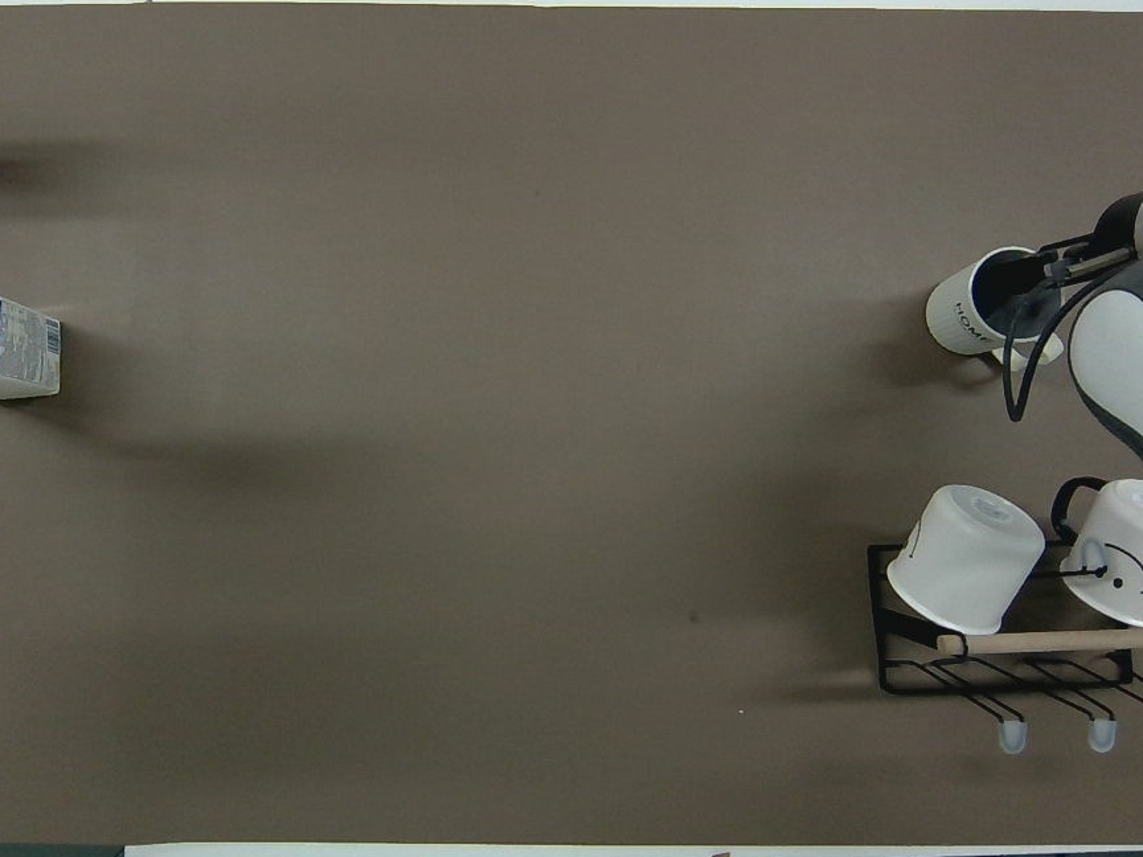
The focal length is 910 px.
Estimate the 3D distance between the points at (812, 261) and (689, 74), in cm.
21.8
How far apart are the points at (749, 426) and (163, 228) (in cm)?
59.3
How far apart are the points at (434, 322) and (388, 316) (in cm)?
4.5
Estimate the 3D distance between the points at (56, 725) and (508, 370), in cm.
51.8
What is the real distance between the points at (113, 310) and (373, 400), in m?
0.262
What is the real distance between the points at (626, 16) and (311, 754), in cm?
76.0
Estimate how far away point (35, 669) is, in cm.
81.7
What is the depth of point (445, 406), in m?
0.855
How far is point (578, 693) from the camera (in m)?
0.822
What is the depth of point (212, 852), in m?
0.814
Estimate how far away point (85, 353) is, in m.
0.853
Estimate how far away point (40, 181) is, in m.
0.879
